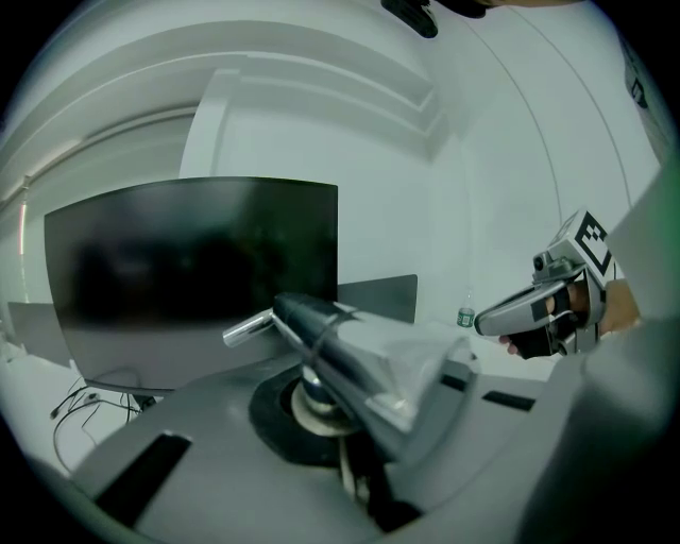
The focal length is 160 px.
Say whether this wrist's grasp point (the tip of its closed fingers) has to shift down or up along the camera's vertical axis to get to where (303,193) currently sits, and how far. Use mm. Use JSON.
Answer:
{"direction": "up", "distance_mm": 172}

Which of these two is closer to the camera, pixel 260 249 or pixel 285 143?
pixel 260 249

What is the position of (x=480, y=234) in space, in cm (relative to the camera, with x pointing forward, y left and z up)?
(56.5, -61.5, 16.0)

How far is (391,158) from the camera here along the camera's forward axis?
56.9 centimetres

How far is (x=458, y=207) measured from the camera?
2.040 feet

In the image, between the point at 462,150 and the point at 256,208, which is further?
the point at 462,150

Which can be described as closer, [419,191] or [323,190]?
[323,190]

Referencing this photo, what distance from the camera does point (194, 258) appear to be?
0.174 meters

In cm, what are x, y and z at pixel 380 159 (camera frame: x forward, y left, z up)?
(54.8, -15.7, 43.6)

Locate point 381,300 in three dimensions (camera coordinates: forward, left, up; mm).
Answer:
(514, -135, -98)

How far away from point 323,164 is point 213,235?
421 mm

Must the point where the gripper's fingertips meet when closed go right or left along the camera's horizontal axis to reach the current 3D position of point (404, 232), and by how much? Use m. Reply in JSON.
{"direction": "right", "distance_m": 0.253}

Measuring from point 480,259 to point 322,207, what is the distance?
2.394ft

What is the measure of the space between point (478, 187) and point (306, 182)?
2.525 feet

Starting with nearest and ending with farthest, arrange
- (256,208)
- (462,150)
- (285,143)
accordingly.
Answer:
1. (256,208)
2. (285,143)
3. (462,150)

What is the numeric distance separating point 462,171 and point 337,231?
2.488 ft

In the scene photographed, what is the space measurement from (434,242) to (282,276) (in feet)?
2.442

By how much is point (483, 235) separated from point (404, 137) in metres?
0.574

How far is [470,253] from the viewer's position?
61.1 cm

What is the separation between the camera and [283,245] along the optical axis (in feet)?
0.754

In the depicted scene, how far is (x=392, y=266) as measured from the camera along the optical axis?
0.610 m

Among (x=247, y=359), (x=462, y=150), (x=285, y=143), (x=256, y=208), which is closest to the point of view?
(x=256, y=208)

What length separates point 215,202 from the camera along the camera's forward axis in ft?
0.576

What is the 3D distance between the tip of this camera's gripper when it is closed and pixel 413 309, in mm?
573

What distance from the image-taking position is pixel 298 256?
0.243m

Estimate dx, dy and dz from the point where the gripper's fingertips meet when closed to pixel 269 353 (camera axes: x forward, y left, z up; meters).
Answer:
(0.134, 0.131, -0.089)

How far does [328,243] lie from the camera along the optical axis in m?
0.265
